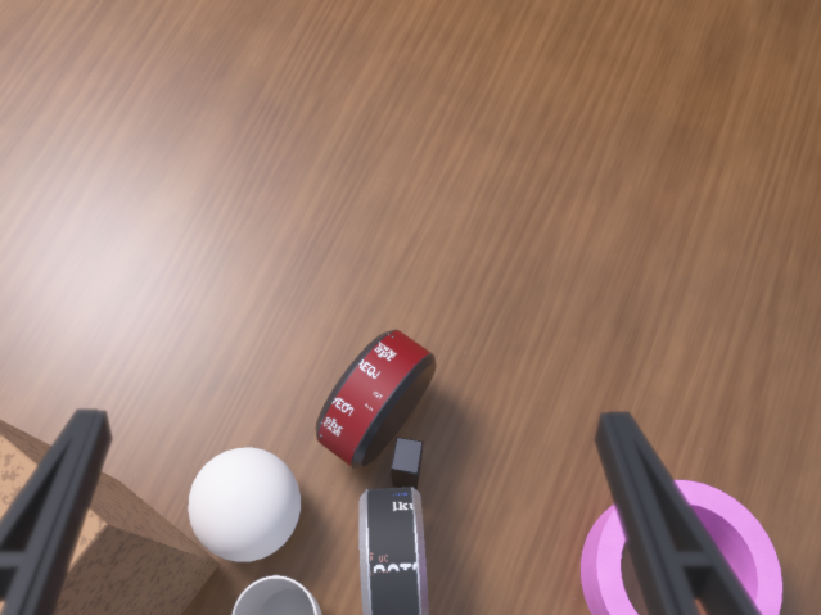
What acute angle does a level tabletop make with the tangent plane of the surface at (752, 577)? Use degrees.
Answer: 88°
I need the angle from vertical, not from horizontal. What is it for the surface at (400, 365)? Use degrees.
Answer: 67°
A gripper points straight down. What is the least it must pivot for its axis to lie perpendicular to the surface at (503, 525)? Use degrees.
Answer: 0°
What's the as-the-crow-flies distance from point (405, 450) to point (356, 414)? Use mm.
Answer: 37 millimeters
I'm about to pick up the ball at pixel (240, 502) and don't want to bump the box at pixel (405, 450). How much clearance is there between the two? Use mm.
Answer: 56 millimeters
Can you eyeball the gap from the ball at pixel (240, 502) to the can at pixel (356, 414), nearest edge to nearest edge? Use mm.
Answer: 24 millimeters
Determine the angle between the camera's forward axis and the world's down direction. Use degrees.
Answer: 21°
